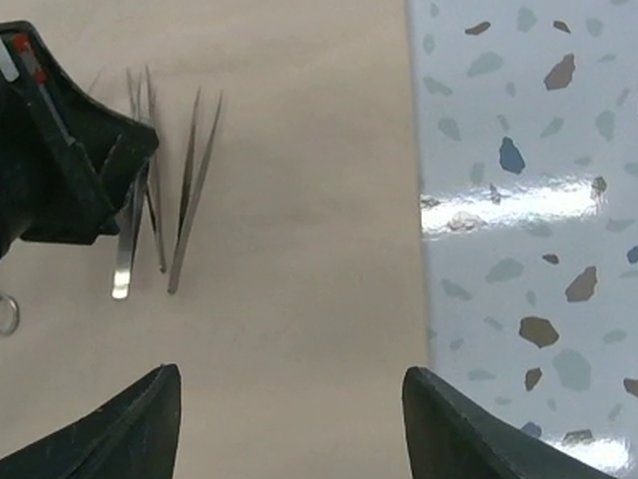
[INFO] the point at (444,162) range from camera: 37.4 cm.
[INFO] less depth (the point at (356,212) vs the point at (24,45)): The point at (24,45).
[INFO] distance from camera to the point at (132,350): 39.6 cm.
